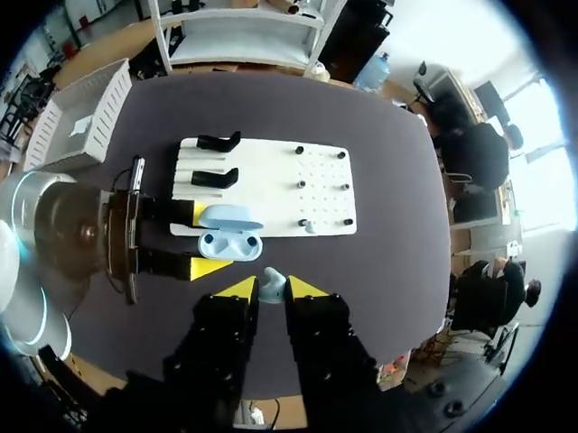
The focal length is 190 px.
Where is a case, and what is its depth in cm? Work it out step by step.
Pixel: (231, 244)
Opposite edges: (202, 233), (255, 233)
Apparent size = 255 - 202 = 53 px
Actual size ≈ 4.0 cm
Depth = focal length · actual size / apparent size = 190 · 4.0 / 53 = 14.3 cm
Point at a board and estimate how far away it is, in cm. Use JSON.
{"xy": [271, 167], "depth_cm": 29.6}
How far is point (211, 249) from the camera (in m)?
0.14
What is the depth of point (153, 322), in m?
0.22
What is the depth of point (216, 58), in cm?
103.0
